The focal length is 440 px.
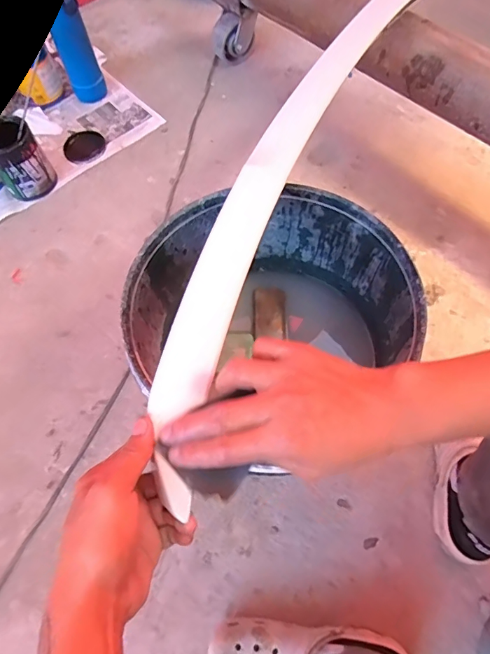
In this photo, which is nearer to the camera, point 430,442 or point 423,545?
point 430,442

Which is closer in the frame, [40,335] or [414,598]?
[414,598]

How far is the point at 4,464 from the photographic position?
0.719 metres

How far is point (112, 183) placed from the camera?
0.957 metres

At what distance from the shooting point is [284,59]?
1.083 m

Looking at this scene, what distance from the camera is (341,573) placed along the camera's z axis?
61.8 centimetres

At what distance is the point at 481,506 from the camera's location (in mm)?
526

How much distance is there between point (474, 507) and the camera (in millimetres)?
533

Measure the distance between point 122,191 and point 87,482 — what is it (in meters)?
0.770

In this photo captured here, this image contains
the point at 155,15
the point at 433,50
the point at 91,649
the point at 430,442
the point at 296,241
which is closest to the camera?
the point at 91,649

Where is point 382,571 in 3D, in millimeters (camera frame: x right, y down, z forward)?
(192, 342, 619)

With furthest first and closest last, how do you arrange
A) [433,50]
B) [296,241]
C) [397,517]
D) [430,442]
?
[433,50], [397,517], [296,241], [430,442]

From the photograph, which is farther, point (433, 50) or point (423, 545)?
point (433, 50)

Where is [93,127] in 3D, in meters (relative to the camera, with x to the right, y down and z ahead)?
(-0.353, -0.465, 1.030)

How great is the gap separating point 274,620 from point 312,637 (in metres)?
0.071

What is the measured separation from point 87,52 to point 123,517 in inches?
42.01

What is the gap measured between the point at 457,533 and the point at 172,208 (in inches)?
29.50

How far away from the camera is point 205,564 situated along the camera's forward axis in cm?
62.7

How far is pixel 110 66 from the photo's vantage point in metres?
1.112

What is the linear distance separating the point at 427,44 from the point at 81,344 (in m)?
0.772

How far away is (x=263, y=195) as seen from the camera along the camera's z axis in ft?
1.423

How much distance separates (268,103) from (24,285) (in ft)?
2.200

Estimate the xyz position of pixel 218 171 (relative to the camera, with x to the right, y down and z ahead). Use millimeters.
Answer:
(-57, -335, 957)
